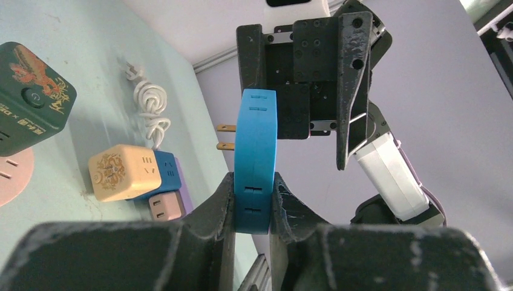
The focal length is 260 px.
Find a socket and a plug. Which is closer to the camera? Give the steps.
Socket: pixel (16, 165), depth ≈ 21.5 cm
Plug: pixel (166, 206), depth ≈ 36.8 cm
Depths: 21.5 < 36.8
Answer: socket
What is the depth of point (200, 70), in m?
0.987
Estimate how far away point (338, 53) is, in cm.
19.6
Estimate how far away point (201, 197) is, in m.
0.607
